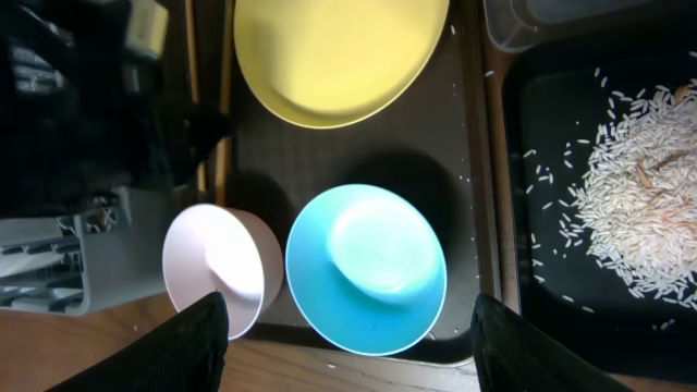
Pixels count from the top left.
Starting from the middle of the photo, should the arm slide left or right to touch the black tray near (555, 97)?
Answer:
right
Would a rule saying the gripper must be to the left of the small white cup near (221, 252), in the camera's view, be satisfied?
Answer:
no
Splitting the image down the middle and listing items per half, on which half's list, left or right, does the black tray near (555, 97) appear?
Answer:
right
